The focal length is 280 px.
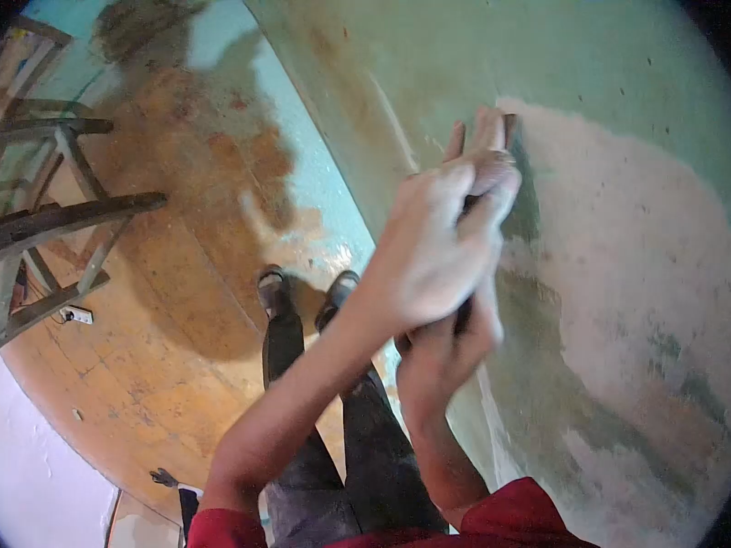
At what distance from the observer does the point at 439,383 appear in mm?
170

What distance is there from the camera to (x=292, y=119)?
2.847 ft

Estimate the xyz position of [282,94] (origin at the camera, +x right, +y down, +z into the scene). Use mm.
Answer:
(-284, -646, 819)

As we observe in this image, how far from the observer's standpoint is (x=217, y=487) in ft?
0.608

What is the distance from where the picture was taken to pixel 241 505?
19.6 cm

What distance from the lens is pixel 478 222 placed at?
147 millimetres

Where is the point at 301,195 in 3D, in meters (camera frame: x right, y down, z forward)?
(-0.227, -0.284, 0.967)

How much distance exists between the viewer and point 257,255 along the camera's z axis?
969mm

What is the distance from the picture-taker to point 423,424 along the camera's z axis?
19.3 centimetres

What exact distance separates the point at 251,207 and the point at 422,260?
928mm

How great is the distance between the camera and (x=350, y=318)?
6.25 inches

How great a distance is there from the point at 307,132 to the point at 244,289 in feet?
2.050

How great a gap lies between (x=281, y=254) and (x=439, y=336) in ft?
2.994

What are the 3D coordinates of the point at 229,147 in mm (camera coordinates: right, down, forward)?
(-472, -455, 835)

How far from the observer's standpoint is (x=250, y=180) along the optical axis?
35.25 inches

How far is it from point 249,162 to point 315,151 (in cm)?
23.8

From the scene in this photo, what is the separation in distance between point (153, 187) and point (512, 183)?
1108mm
